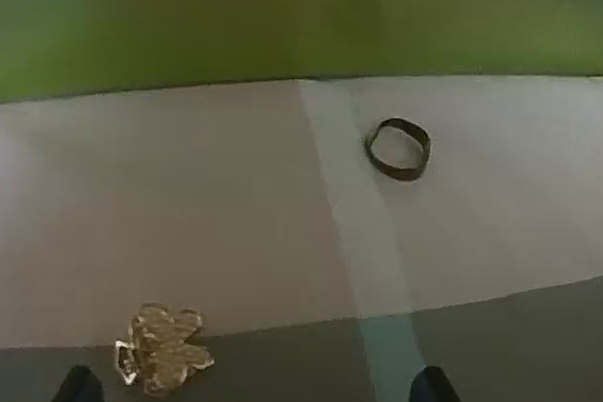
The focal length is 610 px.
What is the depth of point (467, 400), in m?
0.149
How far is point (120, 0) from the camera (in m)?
0.154
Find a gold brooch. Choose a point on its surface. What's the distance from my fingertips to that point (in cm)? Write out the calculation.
Where the fingertips would meet: at (251, 378), depth ~ 13.1 cm
Gold brooch: at (156, 353), depth ~ 14.0 cm
Ahead = object depth - fingertip depth = 14.0 - 13.1 = 0.9 cm
Right of the fingertips ~ -2.2 cm
Down from the fingertips ~ -0.3 cm
Straight-line distance = sqrt(ahead**2 + right**2 + down**2) = sqrt(0.9**2 + (-2.2)**2 + (-0.3)**2) = 2.4 cm
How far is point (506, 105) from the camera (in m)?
0.197
